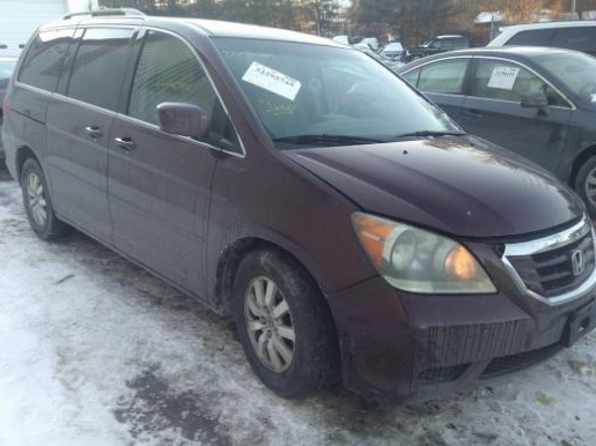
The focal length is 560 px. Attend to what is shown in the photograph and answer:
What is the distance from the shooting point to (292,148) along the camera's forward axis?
8.98 ft

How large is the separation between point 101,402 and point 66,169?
83.0 inches

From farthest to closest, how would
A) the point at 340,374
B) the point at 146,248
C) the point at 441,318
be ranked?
the point at 146,248 → the point at 340,374 → the point at 441,318

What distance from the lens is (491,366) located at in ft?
7.68

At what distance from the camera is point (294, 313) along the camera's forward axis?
246cm

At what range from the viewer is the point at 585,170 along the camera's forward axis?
17.6 feet

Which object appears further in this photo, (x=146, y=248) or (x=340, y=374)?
(x=146, y=248)

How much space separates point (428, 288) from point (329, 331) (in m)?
0.50

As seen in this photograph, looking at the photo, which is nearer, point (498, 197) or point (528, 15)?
point (498, 197)

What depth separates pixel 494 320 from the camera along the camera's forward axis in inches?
86.8

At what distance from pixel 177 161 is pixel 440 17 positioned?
2011 inches

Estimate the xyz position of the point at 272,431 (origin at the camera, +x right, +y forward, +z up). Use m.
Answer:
(-0.11, 2.52, -0.94)

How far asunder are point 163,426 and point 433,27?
52199 millimetres

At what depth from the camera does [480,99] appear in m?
6.12

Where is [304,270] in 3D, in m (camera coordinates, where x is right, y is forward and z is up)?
(0.03, 2.49, -0.21)

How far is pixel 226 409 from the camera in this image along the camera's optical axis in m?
2.68

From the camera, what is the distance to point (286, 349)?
2.63 meters

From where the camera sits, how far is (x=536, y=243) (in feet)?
7.76

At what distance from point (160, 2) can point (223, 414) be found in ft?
141

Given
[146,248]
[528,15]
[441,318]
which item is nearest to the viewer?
[441,318]

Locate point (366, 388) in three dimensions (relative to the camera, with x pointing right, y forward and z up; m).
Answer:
(0.29, 2.34, -0.70)

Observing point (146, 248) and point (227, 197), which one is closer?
point (227, 197)

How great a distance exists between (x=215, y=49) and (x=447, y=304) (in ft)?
6.21
